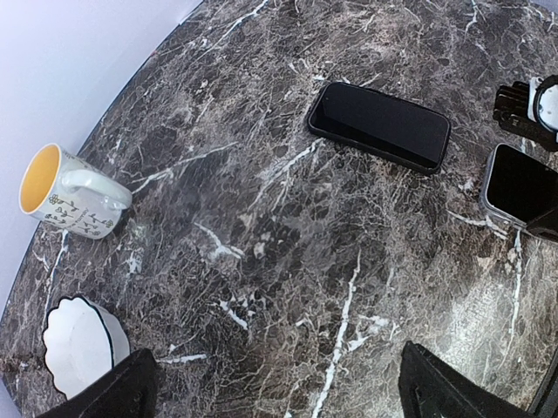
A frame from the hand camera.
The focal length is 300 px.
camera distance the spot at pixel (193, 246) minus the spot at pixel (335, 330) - 6.5 centimetres.
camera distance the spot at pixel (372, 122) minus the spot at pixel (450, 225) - 4.4 centimetres.
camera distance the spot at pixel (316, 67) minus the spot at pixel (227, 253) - 5.0 centimetres.
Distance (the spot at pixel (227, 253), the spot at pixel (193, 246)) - 4.3 centimetres.
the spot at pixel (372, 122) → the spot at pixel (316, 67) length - 11.8 centimetres.
